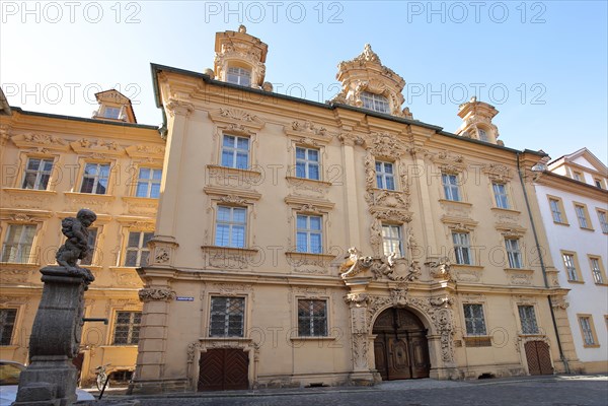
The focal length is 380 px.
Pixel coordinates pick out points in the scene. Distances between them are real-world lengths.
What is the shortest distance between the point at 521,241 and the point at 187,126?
17739 millimetres

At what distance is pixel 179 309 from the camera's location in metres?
12.6

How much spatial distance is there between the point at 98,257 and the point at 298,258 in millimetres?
8991

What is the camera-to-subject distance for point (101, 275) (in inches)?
642

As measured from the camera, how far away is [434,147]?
20.1 metres

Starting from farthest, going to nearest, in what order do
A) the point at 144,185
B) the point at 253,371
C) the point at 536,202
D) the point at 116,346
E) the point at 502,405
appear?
the point at 536,202 → the point at 144,185 → the point at 116,346 → the point at 253,371 → the point at 502,405

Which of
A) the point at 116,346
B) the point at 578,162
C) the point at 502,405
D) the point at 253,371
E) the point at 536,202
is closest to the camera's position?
the point at 502,405

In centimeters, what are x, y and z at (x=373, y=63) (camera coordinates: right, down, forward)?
(378, -759, 2047)

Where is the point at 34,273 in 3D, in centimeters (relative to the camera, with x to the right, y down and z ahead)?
(-1112, 291, 1553)

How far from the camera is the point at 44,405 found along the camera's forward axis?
5.16 m

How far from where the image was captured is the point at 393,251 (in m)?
16.8

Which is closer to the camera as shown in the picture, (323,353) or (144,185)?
(323,353)

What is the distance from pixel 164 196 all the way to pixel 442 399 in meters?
11.2

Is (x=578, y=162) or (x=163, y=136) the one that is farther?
(x=578, y=162)

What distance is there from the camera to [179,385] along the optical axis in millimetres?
11781

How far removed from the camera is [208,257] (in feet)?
44.7

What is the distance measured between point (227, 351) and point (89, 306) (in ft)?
23.4

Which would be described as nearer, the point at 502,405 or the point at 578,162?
the point at 502,405

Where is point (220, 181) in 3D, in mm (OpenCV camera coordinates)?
(-3351, -873, 15055)

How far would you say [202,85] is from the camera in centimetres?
1594

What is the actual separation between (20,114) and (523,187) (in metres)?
26.4

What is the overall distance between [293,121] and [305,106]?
955 mm

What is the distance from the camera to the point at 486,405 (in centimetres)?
978
